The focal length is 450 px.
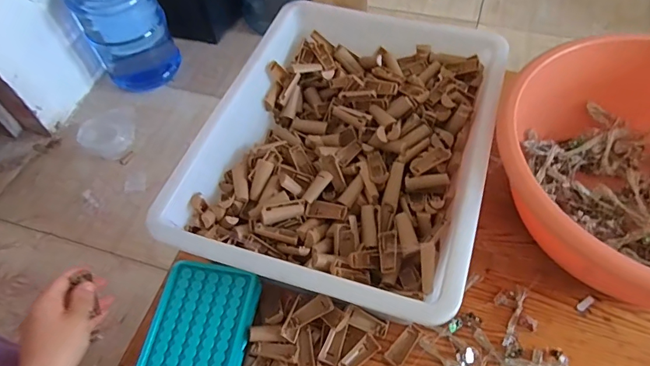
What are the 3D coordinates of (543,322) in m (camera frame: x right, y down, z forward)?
(0.252, 0.160, 0.506)

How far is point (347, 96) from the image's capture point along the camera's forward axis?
0.627 metres

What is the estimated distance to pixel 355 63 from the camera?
26.25 inches

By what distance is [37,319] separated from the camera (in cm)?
41.0

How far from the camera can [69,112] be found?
1531 millimetres

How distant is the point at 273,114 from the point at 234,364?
33.8 cm

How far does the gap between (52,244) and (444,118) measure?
1.079 metres

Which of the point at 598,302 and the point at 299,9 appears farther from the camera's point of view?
the point at 299,9

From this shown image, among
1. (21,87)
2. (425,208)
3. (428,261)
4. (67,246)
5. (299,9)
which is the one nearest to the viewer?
(428,261)

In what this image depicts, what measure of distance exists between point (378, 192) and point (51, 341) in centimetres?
36.1

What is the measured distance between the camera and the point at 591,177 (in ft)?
1.945

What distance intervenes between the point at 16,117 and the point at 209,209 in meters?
1.249

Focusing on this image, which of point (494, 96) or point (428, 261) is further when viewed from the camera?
point (494, 96)

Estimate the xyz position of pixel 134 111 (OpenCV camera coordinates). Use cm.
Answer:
(-58.4, -21.8, 140.3)

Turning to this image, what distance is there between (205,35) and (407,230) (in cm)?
145.1

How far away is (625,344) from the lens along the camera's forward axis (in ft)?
1.567

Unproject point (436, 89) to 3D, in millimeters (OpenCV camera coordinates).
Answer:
(151, -126, 604)

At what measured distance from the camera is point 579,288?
517 millimetres

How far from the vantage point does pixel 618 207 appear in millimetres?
546

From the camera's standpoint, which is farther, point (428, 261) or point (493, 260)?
point (493, 260)

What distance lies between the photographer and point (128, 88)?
1.633m

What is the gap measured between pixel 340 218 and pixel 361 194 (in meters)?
0.045

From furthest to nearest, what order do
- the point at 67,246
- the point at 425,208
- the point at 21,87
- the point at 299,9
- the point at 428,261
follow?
the point at 21,87 → the point at 67,246 → the point at 299,9 → the point at 425,208 → the point at 428,261
